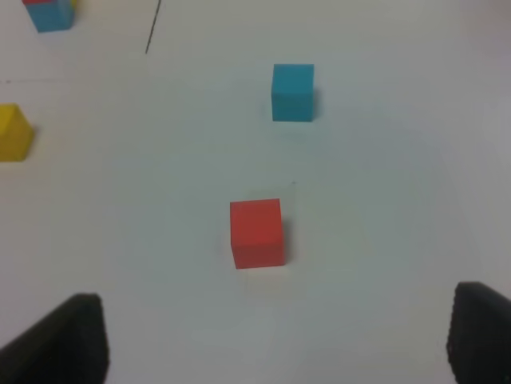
Q1. The red block at (256,220) is the destination. Which way should the yellow cube at (17,132) be pushed: left or right?
A1. Right.

Q2. Pretend the robot grabs the cyan-blue cube at (293,79) and brings it to the yellow cube at (17,132). Does the gripper carry it left or right in the frame?
A2. Left.

Q3. On screen, relative to the red block at (256,220), is the cyan-blue cube at (293,79) up or down?
A3. Up.

